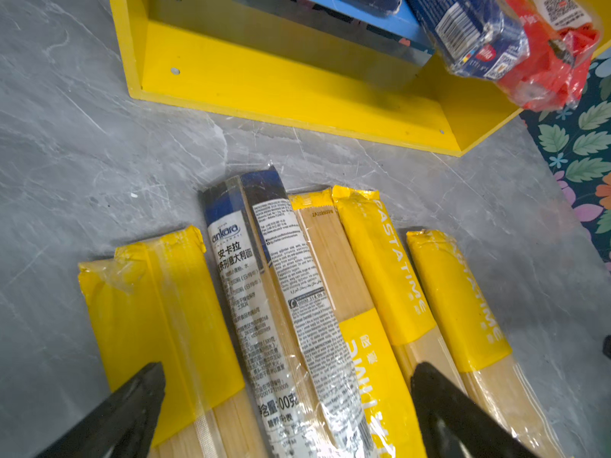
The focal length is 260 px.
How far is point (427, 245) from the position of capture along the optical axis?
315 mm

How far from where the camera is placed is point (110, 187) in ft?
0.718

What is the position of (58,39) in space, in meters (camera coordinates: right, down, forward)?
(-0.259, -0.186, 0.254)

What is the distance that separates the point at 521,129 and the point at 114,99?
31.94 inches

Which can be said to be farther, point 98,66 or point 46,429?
point 98,66

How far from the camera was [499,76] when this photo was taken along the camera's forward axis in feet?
0.815

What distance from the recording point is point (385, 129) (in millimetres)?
400

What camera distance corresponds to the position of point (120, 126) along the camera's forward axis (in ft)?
0.800

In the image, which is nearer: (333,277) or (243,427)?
(243,427)

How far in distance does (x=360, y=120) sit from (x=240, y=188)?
23.7 centimetres

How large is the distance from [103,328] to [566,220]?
0.762 meters

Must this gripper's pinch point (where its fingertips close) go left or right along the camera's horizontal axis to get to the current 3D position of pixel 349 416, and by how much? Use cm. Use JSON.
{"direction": "right", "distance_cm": 3.8}

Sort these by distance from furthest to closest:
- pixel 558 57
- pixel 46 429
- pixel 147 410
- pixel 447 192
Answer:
pixel 447 192, pixel 558 57, pixel 46 429, pixel 147 410

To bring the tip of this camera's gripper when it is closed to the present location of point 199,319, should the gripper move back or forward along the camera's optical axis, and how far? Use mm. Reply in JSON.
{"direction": "forward", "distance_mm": 91}

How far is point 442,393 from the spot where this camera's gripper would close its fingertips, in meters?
0.050

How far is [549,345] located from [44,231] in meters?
0.588

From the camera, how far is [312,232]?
254 mm

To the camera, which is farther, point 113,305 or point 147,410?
point 113,305

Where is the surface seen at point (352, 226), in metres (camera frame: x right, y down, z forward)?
(0.048, -0.003, 0.275)

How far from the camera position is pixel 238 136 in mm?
298

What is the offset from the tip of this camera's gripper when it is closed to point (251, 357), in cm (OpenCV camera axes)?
(-3.5, 4.0, 9.9)

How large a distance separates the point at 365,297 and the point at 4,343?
0.271 metres

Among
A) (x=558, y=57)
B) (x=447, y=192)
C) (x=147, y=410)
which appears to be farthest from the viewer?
(x=447, y=192)

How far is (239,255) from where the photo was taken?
210 mm

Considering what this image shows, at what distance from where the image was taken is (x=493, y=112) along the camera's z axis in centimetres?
41.7

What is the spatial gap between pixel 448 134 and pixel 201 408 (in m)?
0.516

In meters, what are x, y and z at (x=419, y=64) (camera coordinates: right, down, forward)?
(0.229, -0.312, 0.537)
